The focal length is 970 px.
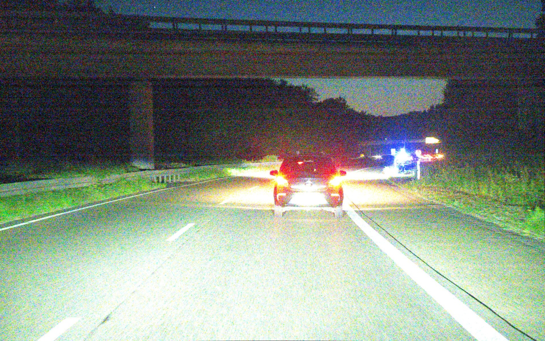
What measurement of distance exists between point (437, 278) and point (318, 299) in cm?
225

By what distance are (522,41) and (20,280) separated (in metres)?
43.1

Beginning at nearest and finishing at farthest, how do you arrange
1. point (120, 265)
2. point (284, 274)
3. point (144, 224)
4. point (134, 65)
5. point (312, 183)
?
point (284, 274)
point (120, 265)
point (144, 224)
point (312, 183)
point (134, 65)

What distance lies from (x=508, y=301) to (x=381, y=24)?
40.0 meters

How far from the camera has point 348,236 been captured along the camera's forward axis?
17.8 m

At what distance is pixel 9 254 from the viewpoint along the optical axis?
14.2 metres

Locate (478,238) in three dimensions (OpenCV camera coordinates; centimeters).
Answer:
(376, 128, 1757)

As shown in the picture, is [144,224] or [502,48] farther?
[502,48]

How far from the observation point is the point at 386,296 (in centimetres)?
1045

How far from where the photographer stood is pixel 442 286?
11.2 m

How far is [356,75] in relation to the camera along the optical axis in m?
51.1

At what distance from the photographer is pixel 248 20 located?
45336 mm

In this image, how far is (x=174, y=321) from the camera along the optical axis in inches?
347

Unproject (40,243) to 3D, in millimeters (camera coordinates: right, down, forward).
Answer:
(-3766, 1237, 15902)

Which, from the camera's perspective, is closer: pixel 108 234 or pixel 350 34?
pixel 108 234

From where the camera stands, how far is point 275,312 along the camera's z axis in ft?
30.6

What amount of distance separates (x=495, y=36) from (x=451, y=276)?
40.4 m

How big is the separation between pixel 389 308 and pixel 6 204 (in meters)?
13.1

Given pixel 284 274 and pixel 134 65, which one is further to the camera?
pixel 134 65

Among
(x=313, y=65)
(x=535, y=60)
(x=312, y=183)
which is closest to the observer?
(x=312, y=183)

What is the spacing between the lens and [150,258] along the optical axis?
13943mm

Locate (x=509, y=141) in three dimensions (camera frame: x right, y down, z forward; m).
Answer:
(14.70, -1.54, 59.95)

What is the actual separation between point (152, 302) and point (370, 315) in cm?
226
